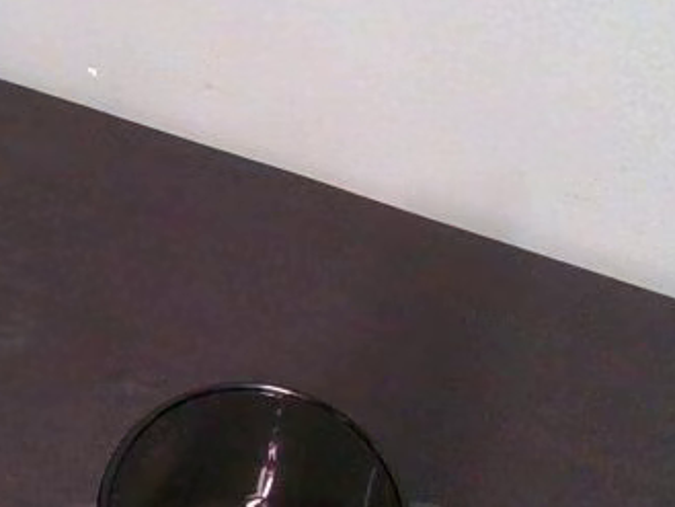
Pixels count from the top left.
For this image, determine the depth of the surface at (427, 302). Answer: The camera is 31.5 centimetres from the surface at (427, 302).
Next, the distance between the surface at (44, 74) and the surface at (222, 388). Answer: About 27.0 centimetres.
Has the surface at (401, 432) got more than 40 centimetres of space between it and the camera? Answer: No
In this picture, how far from the camera is the surface at (222, 388)? Answer: The surface at (222, 388) sits about 18.7 centimetres away.
How far does the surface at (353, 196) sit from the surface at (103, 372)? Answer: Roughly 14.5 centimetres in a straight line.
How far back from the lens is the surface at (103, 372)? Answer: 26.4 centimetres.
I'm checking: the surface at (259, 150) further than 50 centimetres from the camera? Answer: No
How far does the surface at (44, 74) lie from the point of view of this shot? Answer: 39.5 centimetres from the camera.
